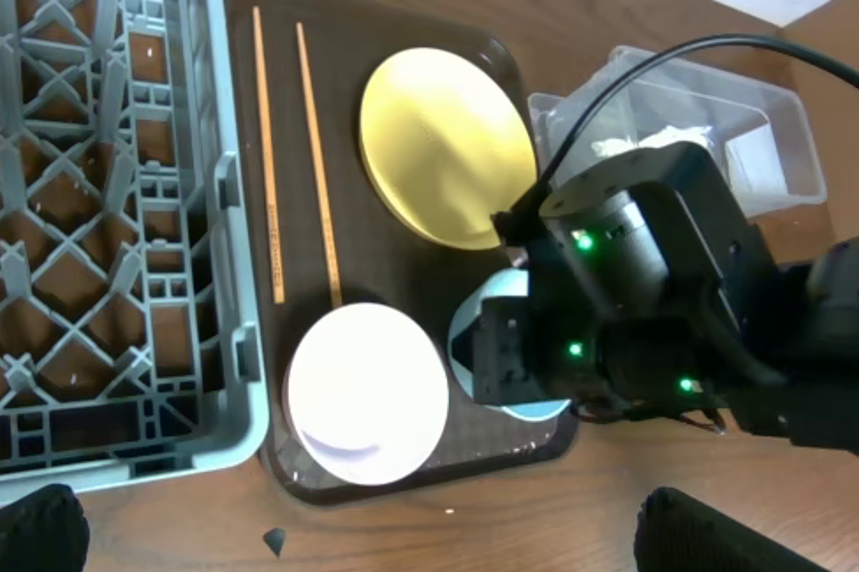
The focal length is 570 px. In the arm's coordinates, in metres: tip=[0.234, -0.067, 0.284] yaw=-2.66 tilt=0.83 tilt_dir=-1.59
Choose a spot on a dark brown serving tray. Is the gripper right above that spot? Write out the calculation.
Dark brown serving tray: pixel (409, 273)
Spot straight below the gripper: (154, 482)
Error right in the image ≈ 0.201 m
Error up in the image ≈ 0.160 m
Image right, in the arm's axes = (cos(yaw), sin(yaw)) = (cos(-2.66), sin(-2.66)) = (-0.886, -0.463)
Image up, in the arm's axes = (-sin(yaw), cos(yaw)) = (0.463, -0.886)
Move = error right × image right + error up × image up = 0.201 × (-0.886, -0.463) + 0.160 × (0.463, -0.886) = (-0.104, -0.235) m
Target = tip + move = (0.234, -0.067) + (-0.104, -0.235) = (0.130, -0.302) m
Length of the move = √((-0.104)² + (-0.235)²) = 0.257 m
Lined up (within 0.02 m)? 0.257 ≥ 0.02, so no
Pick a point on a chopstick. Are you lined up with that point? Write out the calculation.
Chopstick: pixel (307, 81)
Spot straight below the gripper: (154, 482)
Error right in the image ≈ 0.103 m
Error up in the image ≈ 0.305 m
Image right, in the arm's axes = (cos(yaw), sin(yaw)) = (cos(-2.66), sin(-2.66)) = (-0.886, -0.463)
Image up, in the arm's axes = (-sin(yaw), cos(yaw)) = (0.463, -0.886)
Move = error right × image right + error up × image up = 0.103 × (-0.886, -0.463) + 0.305 × (0.463, -0.886) = (0.050, -0.318) m
Target = tip + move = (0.234, -0.067) + (0.050, -0.318) = (0.284, -0.385) m
Length of the move = √(0.050² + (-0.318)²) = 0.322 m
Lined up (within 0.02 m)? 0.322 ≥ 0.02, so no
